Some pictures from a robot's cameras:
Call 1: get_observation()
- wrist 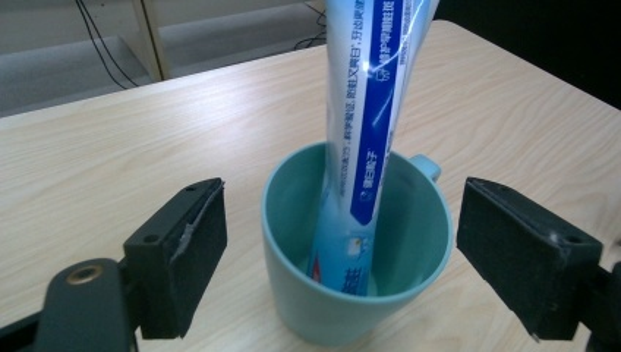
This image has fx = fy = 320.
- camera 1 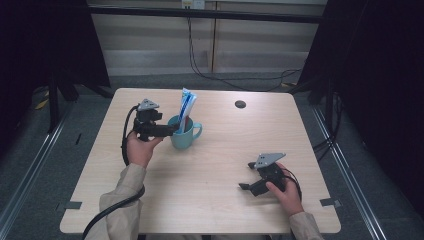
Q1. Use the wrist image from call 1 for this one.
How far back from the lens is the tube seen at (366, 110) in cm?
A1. 12.1

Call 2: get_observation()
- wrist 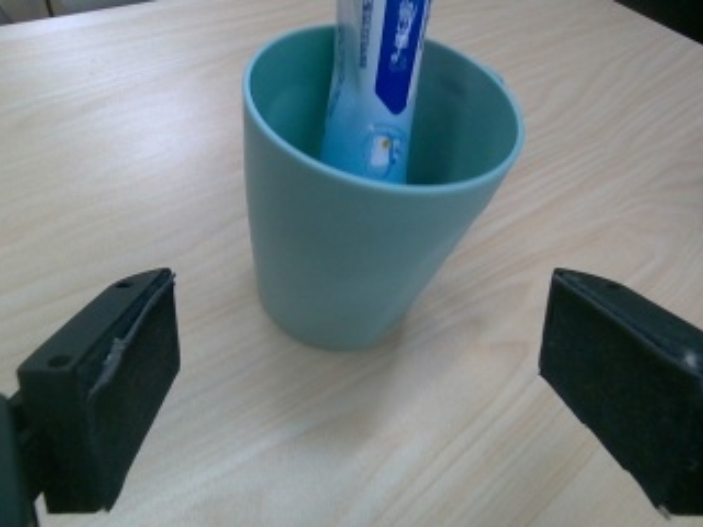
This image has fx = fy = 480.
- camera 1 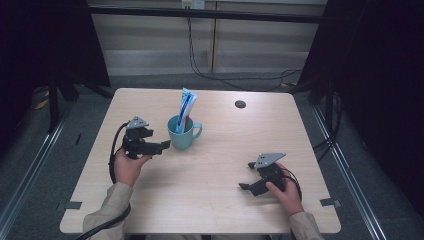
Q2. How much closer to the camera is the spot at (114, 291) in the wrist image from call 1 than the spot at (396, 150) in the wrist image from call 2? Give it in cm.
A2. 9.0

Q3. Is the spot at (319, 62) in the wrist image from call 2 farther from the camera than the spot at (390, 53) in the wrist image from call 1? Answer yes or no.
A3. yes

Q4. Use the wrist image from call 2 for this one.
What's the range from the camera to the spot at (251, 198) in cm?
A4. 15.5

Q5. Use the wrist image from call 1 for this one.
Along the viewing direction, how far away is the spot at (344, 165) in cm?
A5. 13.0

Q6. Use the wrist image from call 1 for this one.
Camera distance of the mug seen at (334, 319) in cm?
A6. 13.7

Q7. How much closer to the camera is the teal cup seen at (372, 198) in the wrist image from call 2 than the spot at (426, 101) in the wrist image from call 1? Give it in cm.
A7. 26.5

